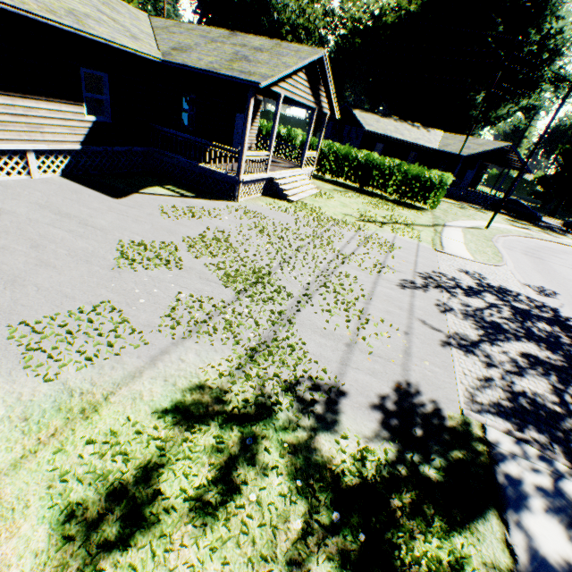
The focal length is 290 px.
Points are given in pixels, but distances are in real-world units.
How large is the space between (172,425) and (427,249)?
12.9 m

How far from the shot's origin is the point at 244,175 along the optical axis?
12555mm

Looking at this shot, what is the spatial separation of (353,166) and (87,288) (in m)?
22.1

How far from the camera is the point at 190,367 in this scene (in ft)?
14.9

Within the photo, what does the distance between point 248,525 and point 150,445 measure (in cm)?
145

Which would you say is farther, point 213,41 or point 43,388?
point 213,41

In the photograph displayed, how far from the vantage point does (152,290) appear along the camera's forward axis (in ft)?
19.7

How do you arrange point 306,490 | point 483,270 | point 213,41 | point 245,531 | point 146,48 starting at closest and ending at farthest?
point 245,531, point 306,490, point 146,48, point 483,270, point 213,41

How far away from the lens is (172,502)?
3023 millimetres

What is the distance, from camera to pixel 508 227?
2369 cm

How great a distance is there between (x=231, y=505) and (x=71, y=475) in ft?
5.65

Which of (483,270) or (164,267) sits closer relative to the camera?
(164,267)

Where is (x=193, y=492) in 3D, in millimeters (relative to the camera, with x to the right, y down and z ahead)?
(-1018, 2266, 3146)

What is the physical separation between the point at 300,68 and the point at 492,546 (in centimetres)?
1646

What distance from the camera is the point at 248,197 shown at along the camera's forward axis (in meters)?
13.6

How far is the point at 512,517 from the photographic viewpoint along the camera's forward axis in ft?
11.8

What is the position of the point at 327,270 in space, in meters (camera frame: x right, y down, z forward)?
(1.28, -0.48, 8.79)

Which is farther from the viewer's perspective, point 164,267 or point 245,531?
point 164,267

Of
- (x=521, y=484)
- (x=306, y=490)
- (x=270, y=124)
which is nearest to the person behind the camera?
(x=306, y=490)

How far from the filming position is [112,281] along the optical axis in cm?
595

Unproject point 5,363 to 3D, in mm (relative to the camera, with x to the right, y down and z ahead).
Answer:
(-3840, 1060, 3920)

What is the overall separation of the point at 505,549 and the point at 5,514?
5230 mm

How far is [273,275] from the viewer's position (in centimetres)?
776
